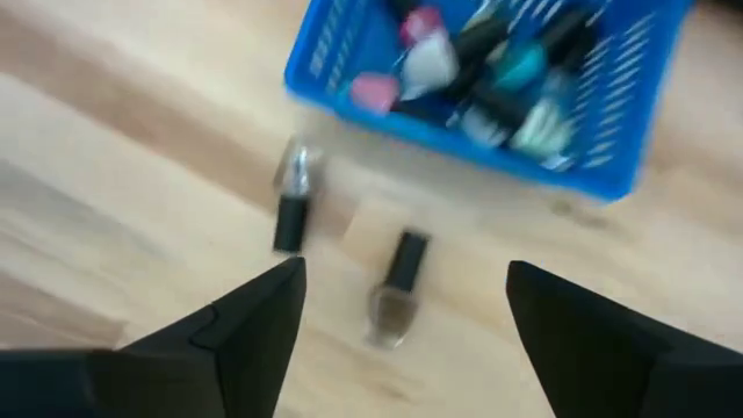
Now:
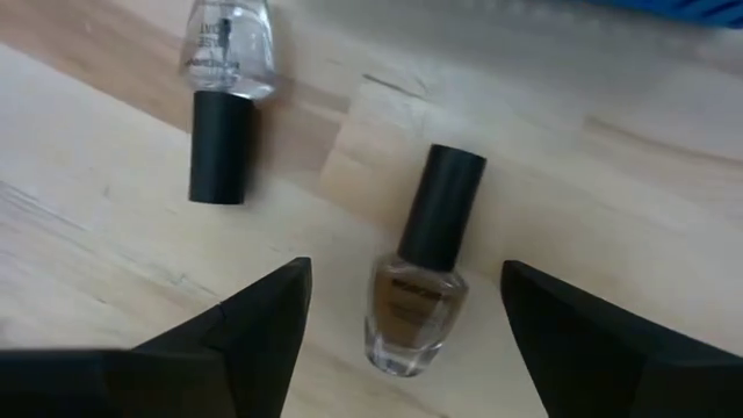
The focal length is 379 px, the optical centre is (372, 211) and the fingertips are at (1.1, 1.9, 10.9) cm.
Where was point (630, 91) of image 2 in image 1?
[500, 208]
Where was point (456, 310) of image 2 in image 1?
[414, 314]
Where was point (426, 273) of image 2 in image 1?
[399, 293]
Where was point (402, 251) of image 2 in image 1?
[388, 280]
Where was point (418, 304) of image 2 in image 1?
[394, 309]
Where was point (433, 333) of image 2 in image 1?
[402, 325]
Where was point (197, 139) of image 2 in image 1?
[281, 218]
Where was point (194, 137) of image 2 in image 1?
[278, 217]
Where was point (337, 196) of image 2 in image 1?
[351, 251]
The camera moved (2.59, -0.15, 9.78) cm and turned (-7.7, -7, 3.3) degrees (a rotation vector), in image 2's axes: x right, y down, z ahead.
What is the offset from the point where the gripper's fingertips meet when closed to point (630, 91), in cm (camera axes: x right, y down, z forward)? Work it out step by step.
In image 1: (500, 208)
Lens distortion: small
With the camera's turn undone = (500, 208) rotated by (7.7, 7, -3.3) degrees = (554, 146)
Disparity in x = 554 - 630 = -76 px
Pixels from centre = 554 - 372 = 182 px
Depth = (focal length × move right - pixels from centre × move ahead) / disparity = (379 × 2.59 - 182 × 9.78) / (-76) = (981.61 - 1779.96) / (-76) = -798.35 / (-76) = 10.5 cm
Right of the camera ≈ 7.3 cm
Down from the camera ≈ -3.4 cm
From the fingertips = (right, down, depth) - fingertips = (7.3, -3.4, 10.5) - (1.1, 1.9, 10.9) = (6.2, -5.3, -0.4) cm
Between the fingers? no
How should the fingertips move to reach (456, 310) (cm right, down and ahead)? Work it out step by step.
In image 1: (414, 314)
Lens distortion: small
With the camera's turn undone = (414, 314) rotated by (7.7, 7, -3.3) degrees = (464, 259)
Disparity in y = 259 - 310 = -51 px
Pixels from centre = 259 - 211 = 48 px
Depth = (focal length × move down - pixels from centre × move ahead) / disparity = (379 × (-0.15) - 48 × 9.78) / (-51) = (-56.85 - 469.44) / (-51) = -526.29 / (-51) = 10.3 cm
Right of the camera = (x - centre x) × depth / focal length = (456 - 372) × 10.3 / 379 = 2.3 cm
Down from the camera = (y - centre y) × depth / focal length = (310 - 211) × 10.3 / 379 = 2.7 cm
From the fingertips = (right, down, depth) - fingertips = (2.3, 2.7, 10.3) - (1.1, 1.9, 10.9) = (1.2, 0.8, -0.6) cm
Between the fingers? yes
